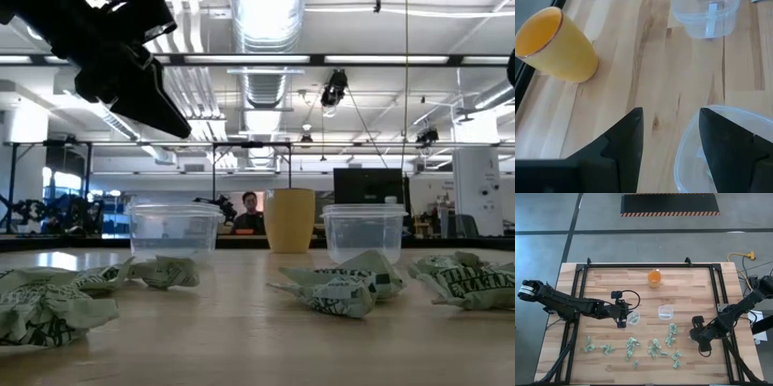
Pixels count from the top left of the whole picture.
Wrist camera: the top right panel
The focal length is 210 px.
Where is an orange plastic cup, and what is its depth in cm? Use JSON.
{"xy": [555, 43], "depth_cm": 26.2}
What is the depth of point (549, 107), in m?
0.35
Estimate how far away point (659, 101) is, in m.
0.28
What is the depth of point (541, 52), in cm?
26.0
